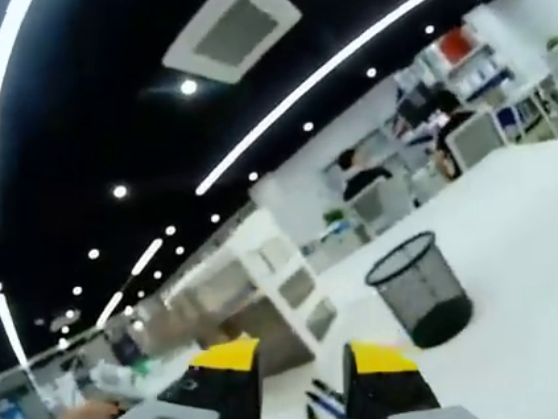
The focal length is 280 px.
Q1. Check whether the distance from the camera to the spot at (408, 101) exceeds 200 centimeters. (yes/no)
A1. Yes.

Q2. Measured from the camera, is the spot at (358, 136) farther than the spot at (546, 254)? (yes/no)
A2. Yes.

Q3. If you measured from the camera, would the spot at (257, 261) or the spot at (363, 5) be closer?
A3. Out of the spot at (257, 261) and the spot at (363, 5), closest to the camera is the spot at (257, 261).

